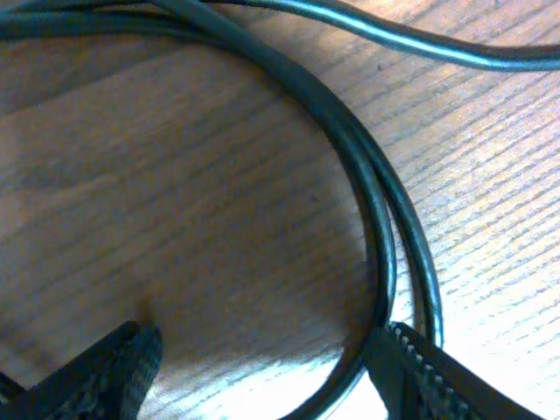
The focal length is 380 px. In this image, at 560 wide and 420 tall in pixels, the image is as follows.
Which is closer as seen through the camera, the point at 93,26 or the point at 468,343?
the point at 93,26

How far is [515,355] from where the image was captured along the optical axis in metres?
0.109

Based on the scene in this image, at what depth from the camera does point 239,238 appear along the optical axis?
95 mm

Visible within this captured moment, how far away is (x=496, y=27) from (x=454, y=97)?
2.0 cm

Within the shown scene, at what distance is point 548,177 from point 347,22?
0.067m

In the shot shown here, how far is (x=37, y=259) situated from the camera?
9.0cm

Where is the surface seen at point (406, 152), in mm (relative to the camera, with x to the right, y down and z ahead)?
(32, -15, 97)

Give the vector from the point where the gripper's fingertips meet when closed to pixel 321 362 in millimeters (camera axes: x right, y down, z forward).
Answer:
(16, 7, 8)

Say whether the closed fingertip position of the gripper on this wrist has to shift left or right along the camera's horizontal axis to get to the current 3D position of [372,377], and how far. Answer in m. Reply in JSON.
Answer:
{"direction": "right", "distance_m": 0.030}

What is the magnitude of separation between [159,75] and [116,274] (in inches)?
1.95

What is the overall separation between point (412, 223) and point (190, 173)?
0.057 m

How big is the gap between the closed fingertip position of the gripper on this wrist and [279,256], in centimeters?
2.3

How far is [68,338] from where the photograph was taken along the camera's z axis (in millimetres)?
93

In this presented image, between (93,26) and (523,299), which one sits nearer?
(93,26)

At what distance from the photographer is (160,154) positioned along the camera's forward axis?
0.090 metres

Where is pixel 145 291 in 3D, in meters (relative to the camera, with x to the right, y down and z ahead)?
(-0.034, 0.020, 0.094)

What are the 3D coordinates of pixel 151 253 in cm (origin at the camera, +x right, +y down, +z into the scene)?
(-3.2, 1.1, 9.3)

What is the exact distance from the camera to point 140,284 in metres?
0.094

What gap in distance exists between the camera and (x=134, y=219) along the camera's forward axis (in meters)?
0.091

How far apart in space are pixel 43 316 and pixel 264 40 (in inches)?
3.41

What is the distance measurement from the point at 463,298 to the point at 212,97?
3.33 inches

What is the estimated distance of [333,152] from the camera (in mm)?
95

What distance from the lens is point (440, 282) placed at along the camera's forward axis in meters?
0.103
